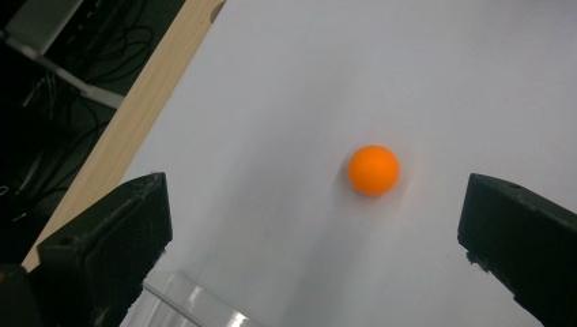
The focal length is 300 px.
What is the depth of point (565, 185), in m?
0.22
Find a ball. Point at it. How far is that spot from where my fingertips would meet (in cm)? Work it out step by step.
Where the fingertips would meet: pixel (313, 183), depth ≈ 11.4 cm
Ball: pixel (373, 169), depth ≈ 22.5 cm
Forward = object depth - fingertip depth = 22.5 - 11.4 = 11.1 cm
Right of the fingertips ≈ 5.5 cm
Down from the fingertips ≈ -0.3 cm
Distance = sqrt(forward^2 + right^2 + down^2) = sqrt(11.1^2 + 5.5^2 + (-0.3)^2) = 12.4 cm
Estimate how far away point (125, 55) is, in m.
1.59
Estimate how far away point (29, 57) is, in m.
1.24
